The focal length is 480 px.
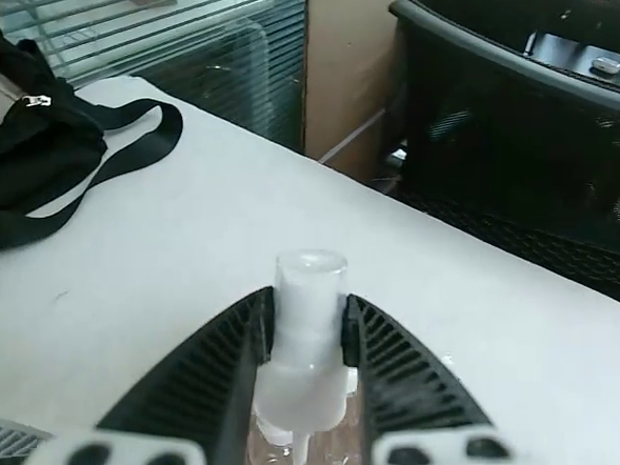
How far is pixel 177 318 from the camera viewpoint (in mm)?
406

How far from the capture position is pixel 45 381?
35.7 cm

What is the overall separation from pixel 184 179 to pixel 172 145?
0.195ft

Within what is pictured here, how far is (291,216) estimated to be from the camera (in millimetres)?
510

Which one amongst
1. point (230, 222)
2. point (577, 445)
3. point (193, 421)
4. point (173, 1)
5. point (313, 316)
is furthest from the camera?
point (173, 1)

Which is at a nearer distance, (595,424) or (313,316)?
(313,316)

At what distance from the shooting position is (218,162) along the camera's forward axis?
571 mm

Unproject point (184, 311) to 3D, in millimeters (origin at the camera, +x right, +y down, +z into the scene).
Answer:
(-107, 68, 411)

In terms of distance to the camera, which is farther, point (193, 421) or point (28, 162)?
point (28, 162)

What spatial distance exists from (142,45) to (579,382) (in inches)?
28.59

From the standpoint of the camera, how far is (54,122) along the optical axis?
0.471m

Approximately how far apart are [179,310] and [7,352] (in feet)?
0.429

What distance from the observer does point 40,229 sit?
45.8cm

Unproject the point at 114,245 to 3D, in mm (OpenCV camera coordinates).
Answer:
(-190, 13, 464)

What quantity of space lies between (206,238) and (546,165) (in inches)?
16.67

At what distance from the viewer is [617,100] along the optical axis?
0.499 m

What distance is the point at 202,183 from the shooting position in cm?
54.1

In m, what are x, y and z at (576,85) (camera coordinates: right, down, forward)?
(0.286, -0.158, 0.514)

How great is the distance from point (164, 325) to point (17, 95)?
26.8 cm

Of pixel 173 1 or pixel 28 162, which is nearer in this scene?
pixel 28 162

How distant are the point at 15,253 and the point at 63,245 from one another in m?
0.042

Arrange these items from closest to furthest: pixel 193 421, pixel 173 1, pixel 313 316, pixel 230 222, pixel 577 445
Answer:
pixel 193 421 < pixel 313 316 < pixel 577 445 < pixel 230 222 < pixel 173 1

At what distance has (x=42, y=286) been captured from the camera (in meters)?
0.421
